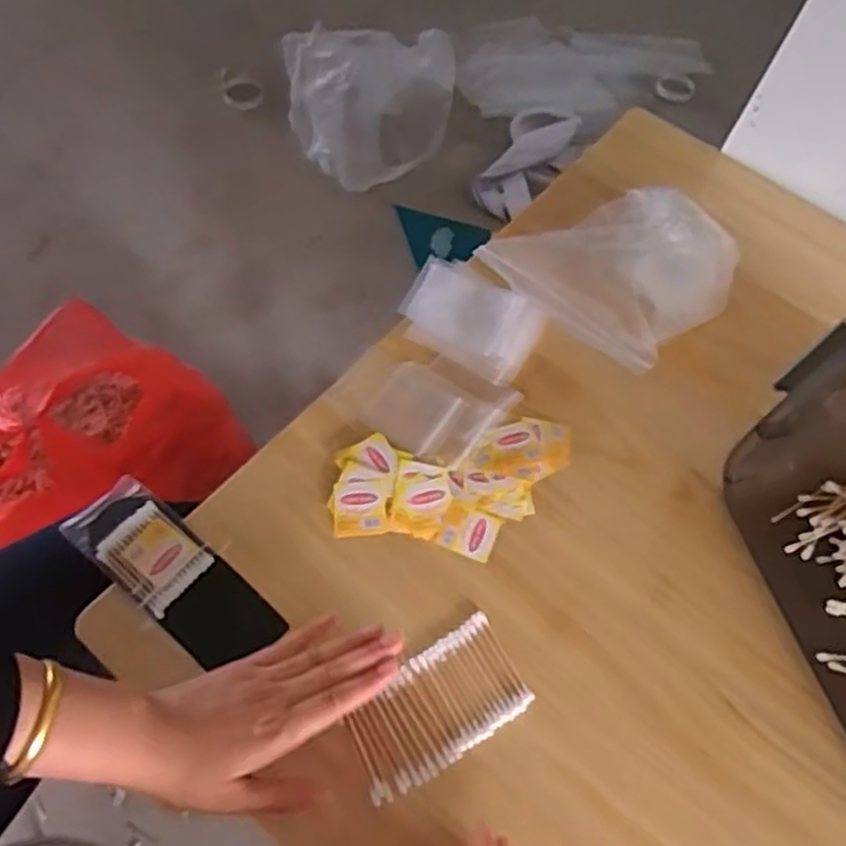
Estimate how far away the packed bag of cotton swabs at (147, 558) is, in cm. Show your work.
Opposite edges: (95, 501), (188, 587)
True size ≈ 9.6 cm
Size in pixels = sqrt((188 - 95)^2 + (587 - 501)^2) = 127 px
Focal length ≈ 760 px
Depth = focal length * true size / size in pixels = 760 * 9.6 / 127 = 57.4 cm
